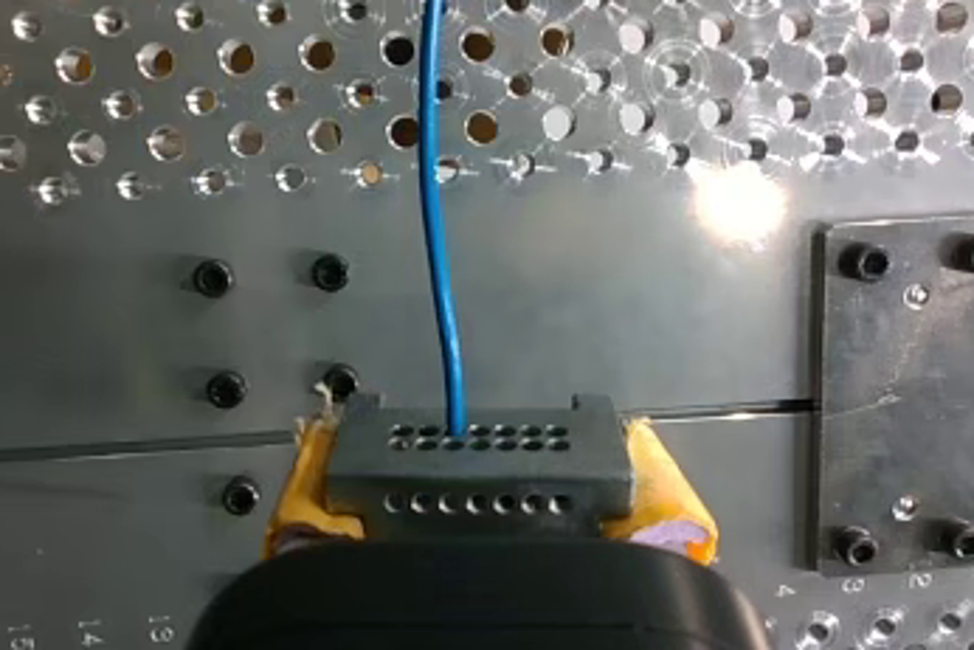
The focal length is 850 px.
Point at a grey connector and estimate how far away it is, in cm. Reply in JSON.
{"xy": [485, 462], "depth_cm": 11.3}
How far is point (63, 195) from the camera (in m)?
0.217
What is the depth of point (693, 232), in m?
0.224
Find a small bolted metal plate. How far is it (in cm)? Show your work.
Location: (910, 398)
Opposite edges: (898, 569), (911, 218)
Apparent span = √((911 − 898)² + (569 − 218)²) = 351 px
Physical span ≈ 9.9 cm
Distance from the camera = focal length × physical span ÷ apparent span = 850 × 9.9 ÷ 351 = 24.0 cm
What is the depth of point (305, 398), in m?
0.230
